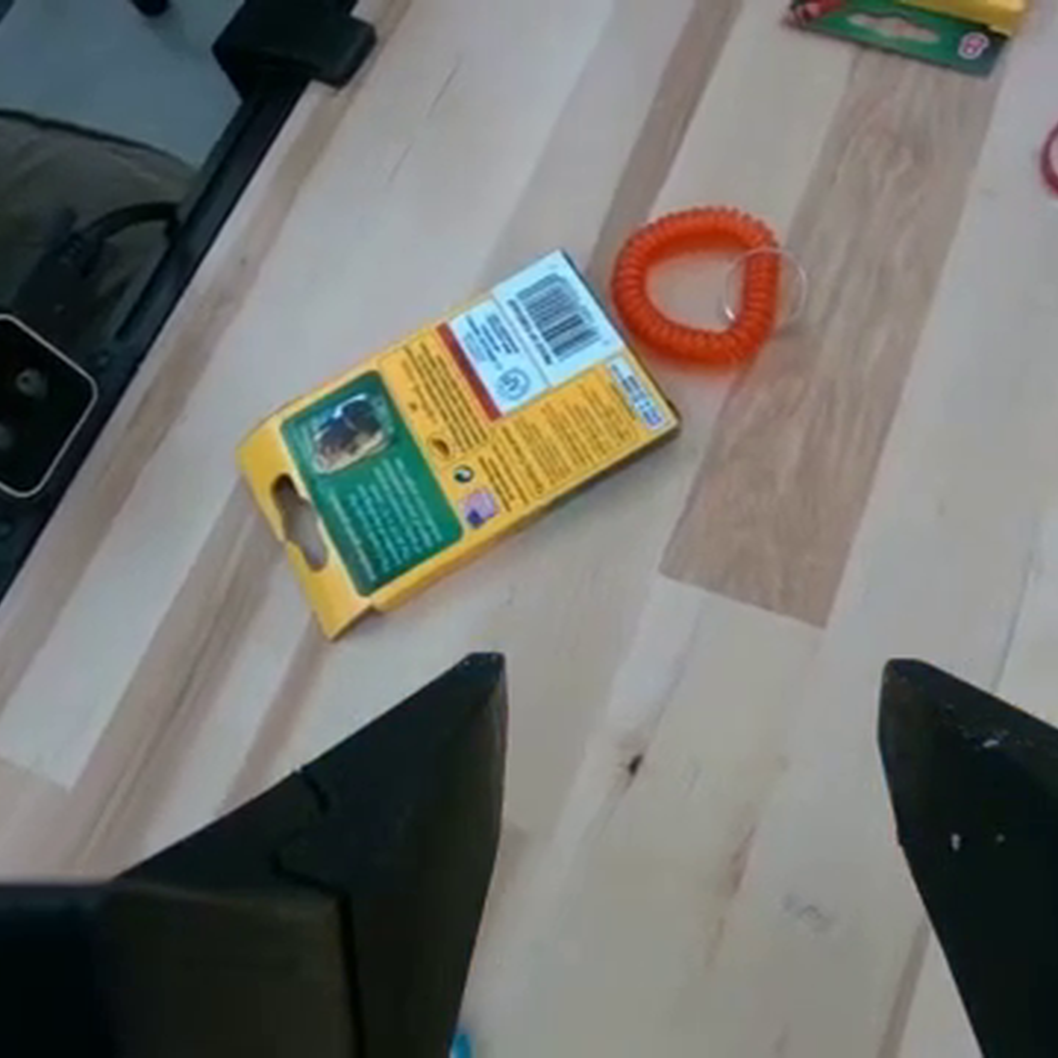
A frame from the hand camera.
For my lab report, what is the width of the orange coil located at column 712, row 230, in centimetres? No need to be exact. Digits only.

5

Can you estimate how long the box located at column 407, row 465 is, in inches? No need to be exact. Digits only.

4

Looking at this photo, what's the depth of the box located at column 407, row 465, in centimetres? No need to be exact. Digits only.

27

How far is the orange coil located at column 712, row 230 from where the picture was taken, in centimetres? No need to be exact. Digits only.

29

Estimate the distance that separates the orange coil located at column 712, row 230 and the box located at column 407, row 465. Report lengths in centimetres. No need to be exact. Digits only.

12

